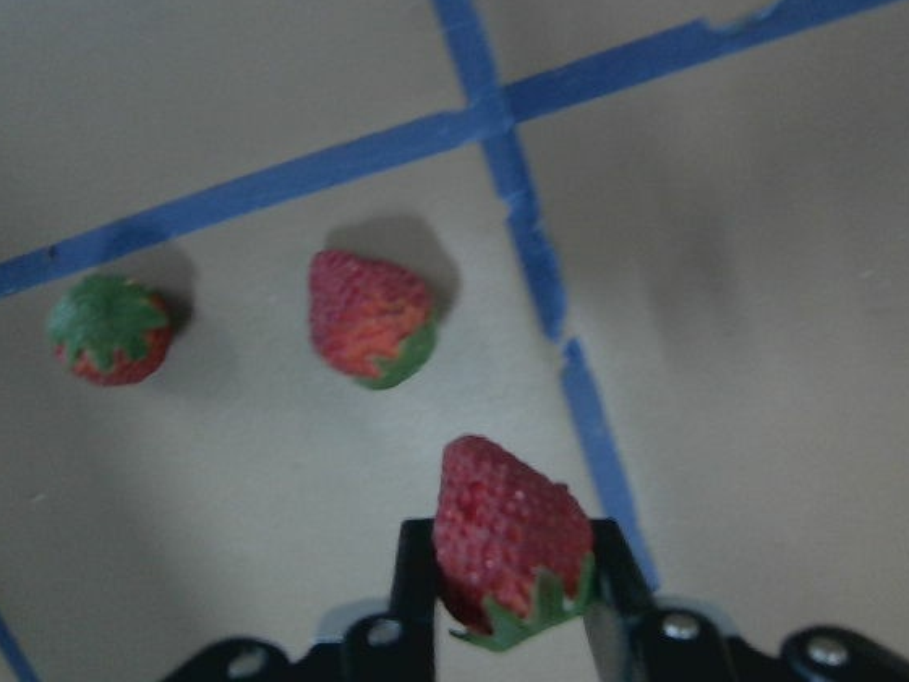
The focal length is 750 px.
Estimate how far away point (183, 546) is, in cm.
24.8
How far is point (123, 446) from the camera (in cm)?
24.0
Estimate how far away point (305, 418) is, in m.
0.224
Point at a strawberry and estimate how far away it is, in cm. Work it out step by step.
Position in the image: (512, 540)
Edge pixels: (508, 451), (518, 641)
Apparent span = sqrt((518 - 508)^2 + (641 - 451)^2) = 190 px
Actual span: about 3.3 cm
Depth = focal length * actual span / apparent span = 750 * 3.3 / 190 = 13.0 cm
